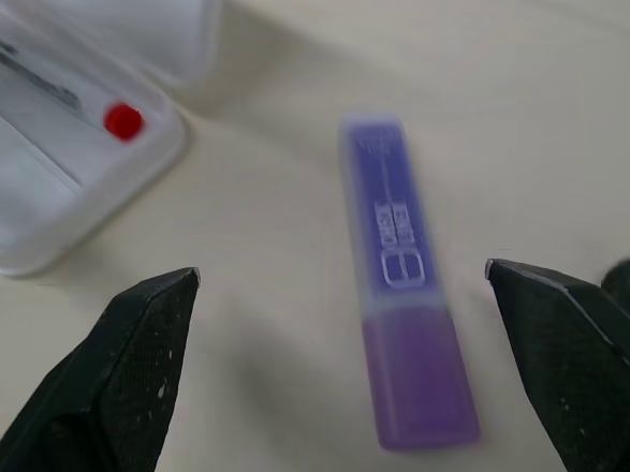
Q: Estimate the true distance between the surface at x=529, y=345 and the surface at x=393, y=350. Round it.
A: about 5 cm
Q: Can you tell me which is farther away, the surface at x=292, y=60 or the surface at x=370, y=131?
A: the surface at x=292, y=60
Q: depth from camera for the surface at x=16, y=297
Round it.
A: about 14 cm
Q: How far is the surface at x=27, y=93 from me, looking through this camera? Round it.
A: about 17 cm
